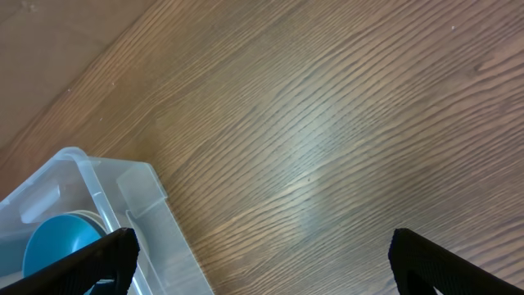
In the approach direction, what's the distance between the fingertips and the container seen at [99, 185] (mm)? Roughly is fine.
Approximately 185 millimetres.
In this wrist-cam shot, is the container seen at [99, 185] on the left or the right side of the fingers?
Left.
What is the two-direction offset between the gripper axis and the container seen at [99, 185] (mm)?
186 millimetres to the left and 96 millimetres down.
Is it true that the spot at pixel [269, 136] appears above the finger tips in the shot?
Yes.
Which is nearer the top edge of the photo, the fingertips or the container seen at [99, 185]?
The container seen at [99, 185].
